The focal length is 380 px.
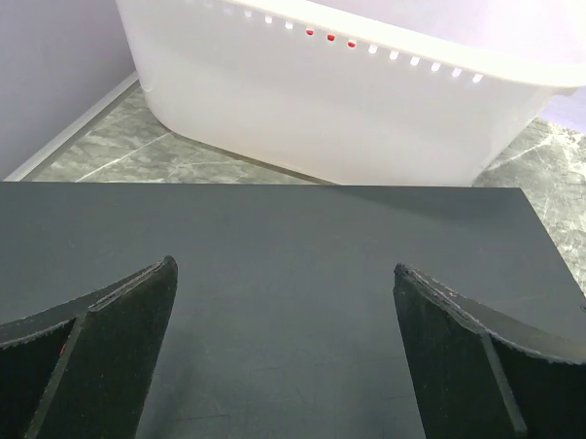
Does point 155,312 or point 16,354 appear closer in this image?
point 16,354

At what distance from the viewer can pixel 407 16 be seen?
41.3cm

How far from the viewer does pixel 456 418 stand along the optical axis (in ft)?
0.29

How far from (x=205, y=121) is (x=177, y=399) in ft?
0.66

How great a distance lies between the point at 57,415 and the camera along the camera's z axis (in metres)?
0.08

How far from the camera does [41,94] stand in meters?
0.32

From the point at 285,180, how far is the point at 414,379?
21.2 cm

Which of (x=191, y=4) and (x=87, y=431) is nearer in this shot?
(x=87, y=431)

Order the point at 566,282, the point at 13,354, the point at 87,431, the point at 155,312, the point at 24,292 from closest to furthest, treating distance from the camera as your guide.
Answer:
1. the point at 13,354
2. the point at 87,431
3. the point at 155,312
4. the point at 24,292
5. the point at 566,282

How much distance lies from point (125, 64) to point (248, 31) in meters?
0.25

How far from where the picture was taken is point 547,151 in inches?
15.81

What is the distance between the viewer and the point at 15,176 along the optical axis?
0.992ft

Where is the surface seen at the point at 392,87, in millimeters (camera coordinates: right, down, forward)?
(57, -76, 220)

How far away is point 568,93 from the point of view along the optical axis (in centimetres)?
20.1

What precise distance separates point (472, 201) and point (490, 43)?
0.635 ft

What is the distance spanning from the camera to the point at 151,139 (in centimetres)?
32.5

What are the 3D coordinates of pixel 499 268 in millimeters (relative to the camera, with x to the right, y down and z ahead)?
(133, 32, 241)

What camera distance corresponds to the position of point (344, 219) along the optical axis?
24.7 centimetres

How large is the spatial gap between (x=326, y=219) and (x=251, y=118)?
0.10 meters

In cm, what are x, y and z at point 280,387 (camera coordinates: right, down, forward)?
(-0.6, 7.9, 17.8)

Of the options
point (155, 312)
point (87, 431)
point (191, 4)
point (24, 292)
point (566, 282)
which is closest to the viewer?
point (87, 431)

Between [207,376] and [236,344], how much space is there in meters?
0.02

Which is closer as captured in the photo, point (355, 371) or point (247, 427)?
point (247, 427)
